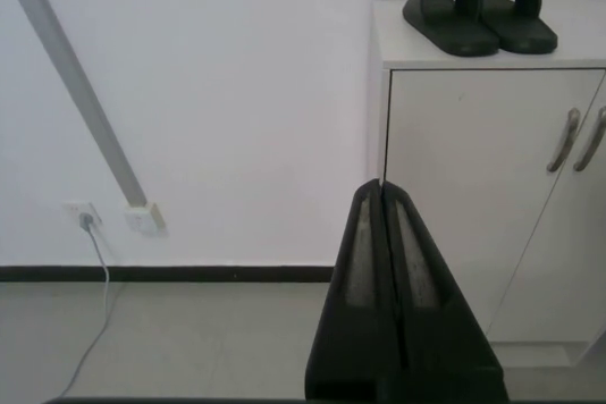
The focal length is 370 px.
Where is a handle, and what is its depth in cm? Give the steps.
Position in the image: (572, 123)
Edge pixels: (553, 172), (577, 111)
Size in pixels = sqrt((577 - 553)**2 + (172 - 111)**2) = 66 px
Real size ~ 8.9 cm
Distance = focal length * real size / size in pixels = 370 * 8.9 / 66 = 49.9 cm
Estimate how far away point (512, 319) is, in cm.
79.0
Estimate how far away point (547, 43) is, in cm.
42.9
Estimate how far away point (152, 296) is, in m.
1.088
